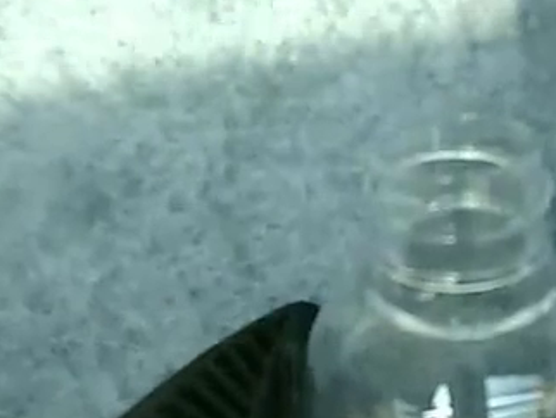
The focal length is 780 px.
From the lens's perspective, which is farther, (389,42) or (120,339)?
(120,339)

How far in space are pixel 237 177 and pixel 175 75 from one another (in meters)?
0.016

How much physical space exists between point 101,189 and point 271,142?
25mm

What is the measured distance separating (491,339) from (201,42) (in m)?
0.054

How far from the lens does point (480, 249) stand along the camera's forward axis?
10.0 cm

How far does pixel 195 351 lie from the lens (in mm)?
123

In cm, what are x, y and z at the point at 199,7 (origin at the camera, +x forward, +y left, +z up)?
(9.8, 1.0, 2.5)

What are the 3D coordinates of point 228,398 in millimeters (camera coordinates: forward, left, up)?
(103, 6, -24)

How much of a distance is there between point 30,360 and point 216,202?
0.139 ft

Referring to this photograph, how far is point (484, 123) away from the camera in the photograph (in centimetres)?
9.9

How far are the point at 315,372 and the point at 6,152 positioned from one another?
0.171ft

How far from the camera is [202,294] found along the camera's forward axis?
0.118 m

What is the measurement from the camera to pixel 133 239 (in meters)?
0.115

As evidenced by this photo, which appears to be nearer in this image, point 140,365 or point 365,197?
point 365,197

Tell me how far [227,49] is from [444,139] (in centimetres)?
3.0

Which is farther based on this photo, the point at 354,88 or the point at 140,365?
the point at 140,365

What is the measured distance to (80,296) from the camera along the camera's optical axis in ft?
0.398

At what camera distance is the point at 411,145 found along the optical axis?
0.101 meters

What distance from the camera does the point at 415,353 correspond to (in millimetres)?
105

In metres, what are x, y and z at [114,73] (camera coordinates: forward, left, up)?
(0.103, 0.021, 0.018)

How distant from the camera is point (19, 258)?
11.9cm
